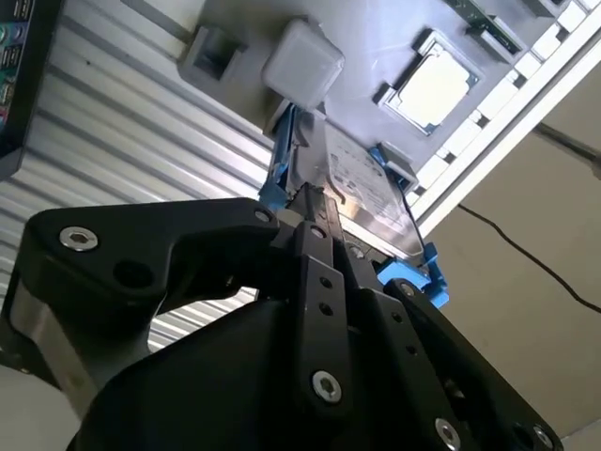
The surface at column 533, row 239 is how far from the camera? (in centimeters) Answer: 152 cm
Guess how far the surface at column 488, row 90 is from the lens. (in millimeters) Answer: 310 mm
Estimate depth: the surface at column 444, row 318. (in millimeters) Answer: 110 mm
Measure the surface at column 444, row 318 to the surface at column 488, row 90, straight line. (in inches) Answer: 11 in
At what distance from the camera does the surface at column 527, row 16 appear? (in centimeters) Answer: 28 cm
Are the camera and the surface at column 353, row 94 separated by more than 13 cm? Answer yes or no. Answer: yes
